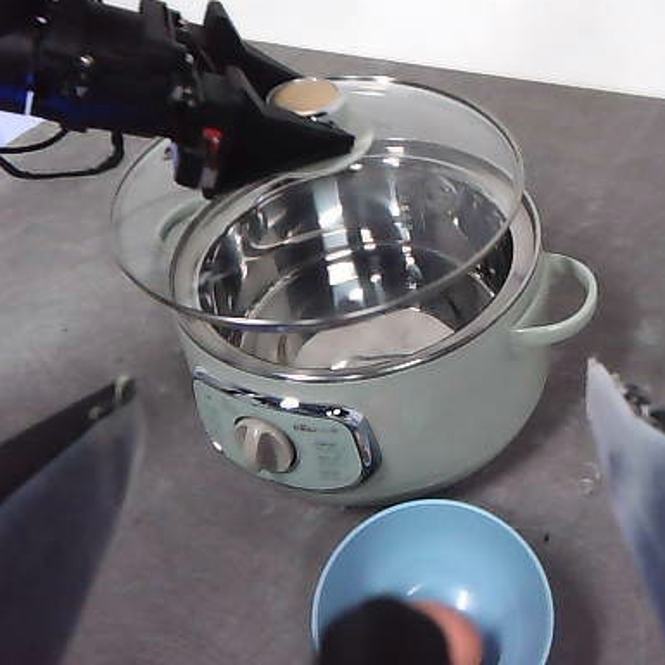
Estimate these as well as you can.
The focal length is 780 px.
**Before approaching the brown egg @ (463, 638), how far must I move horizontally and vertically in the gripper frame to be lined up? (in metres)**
0.047 meters to the right, 0.251 meters down

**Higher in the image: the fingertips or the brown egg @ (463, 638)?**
the fingertips

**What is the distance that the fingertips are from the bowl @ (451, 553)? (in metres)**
about 0.339 meters

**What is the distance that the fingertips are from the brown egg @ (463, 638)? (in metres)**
about 0.312 meters

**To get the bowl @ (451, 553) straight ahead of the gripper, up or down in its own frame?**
down

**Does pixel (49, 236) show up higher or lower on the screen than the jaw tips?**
higher

